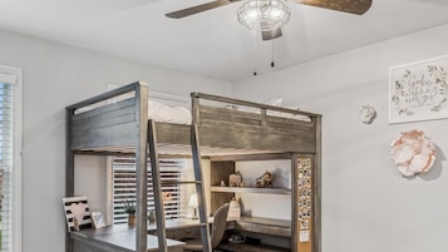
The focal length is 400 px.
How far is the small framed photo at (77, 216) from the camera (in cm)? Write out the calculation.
Edge pixels: (73, 196), (80, 230)
Real size ≈ 33.9 cm
Apparent size = √((80 − 73)² + (230 − 196)²) = 35 px
Distance from the camera = focal length × real size ÷ apparent size = 400 × 33.9 ÷ 35 = 387.4 cm
